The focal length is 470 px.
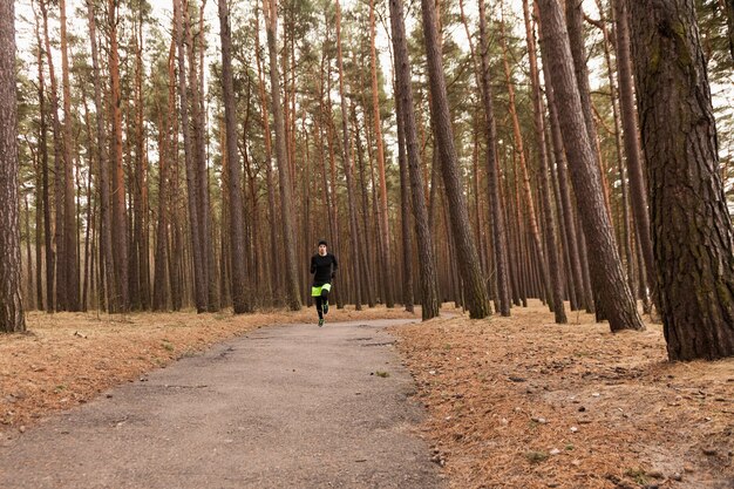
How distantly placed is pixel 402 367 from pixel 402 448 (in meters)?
3.20

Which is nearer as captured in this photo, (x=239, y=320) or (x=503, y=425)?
(x=503, y=425)

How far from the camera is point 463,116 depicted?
25.0 m

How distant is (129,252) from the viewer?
25.5 metres

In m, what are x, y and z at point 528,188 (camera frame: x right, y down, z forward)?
(6.29, -2.20, 18.47)

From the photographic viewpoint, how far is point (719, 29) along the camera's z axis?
11.5 meters

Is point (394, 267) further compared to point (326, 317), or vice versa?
point (394, 267)

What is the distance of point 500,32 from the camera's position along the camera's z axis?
61.1ft

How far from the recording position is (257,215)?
2983 cm

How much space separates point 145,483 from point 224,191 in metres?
30.5

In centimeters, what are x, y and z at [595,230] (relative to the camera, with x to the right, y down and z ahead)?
(370, -23, 768)

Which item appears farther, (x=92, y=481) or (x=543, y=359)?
(x=543, y=359)

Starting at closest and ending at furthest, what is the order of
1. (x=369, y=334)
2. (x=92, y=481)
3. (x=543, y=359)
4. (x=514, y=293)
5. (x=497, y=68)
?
(x=92, y=481) → (x=543, y=359) → (x=369, y=334) → (x=497, y=68) → (x=514, y=293)

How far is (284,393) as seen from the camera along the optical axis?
5051mm

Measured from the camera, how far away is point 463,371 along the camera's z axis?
18.7ft

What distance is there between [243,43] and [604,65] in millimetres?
16380

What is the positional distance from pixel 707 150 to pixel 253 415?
462 cm

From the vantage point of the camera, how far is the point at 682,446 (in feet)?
8.75

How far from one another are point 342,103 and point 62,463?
69.4ft

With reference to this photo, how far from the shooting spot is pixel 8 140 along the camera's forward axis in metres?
8.39

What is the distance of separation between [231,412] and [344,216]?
40228 millimetres

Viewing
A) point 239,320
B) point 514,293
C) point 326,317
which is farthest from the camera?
point 514,293

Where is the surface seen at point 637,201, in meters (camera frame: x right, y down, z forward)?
(5.27, -0.85, 9.23)
